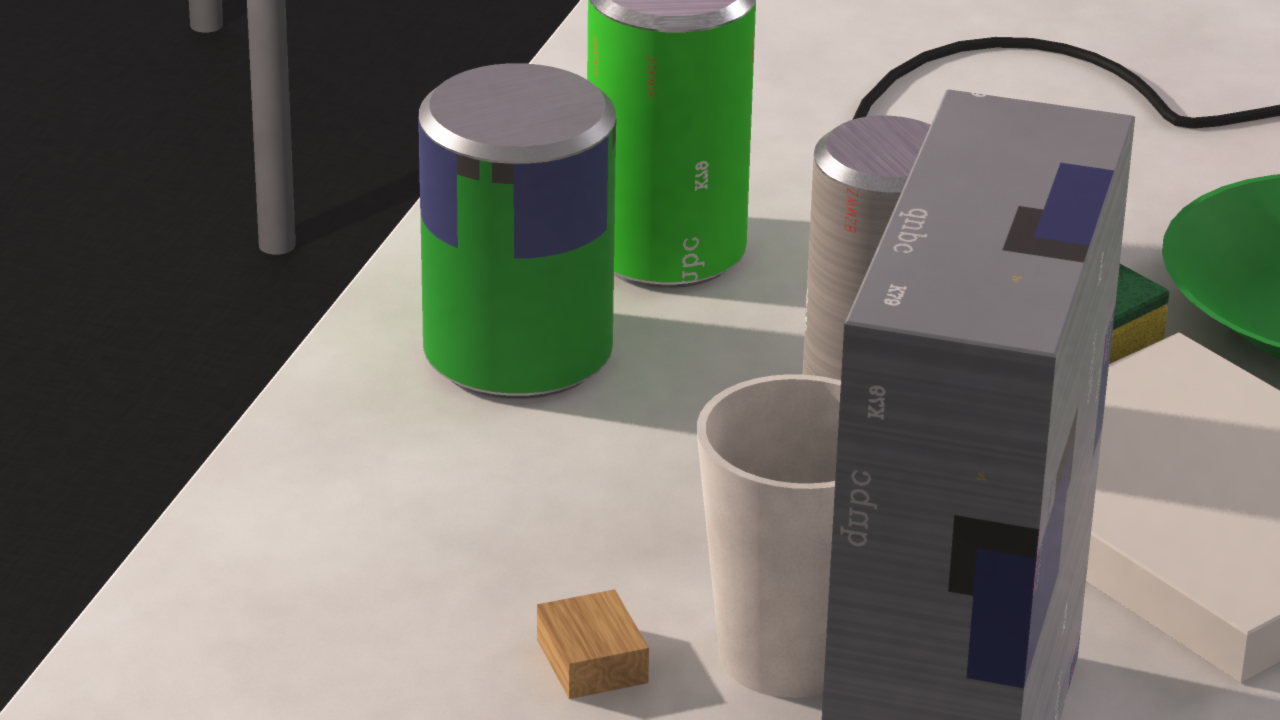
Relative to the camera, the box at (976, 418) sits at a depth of 97 cm.
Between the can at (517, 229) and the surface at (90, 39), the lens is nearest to the can at (517, 229).
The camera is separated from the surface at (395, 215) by 267 cm.
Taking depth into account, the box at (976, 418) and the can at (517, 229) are 34 cm apart.
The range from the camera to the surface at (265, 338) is 251 cm.
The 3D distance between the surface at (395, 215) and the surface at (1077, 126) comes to 164 cm.
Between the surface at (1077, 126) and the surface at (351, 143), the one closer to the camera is the surface at (1077, 126).
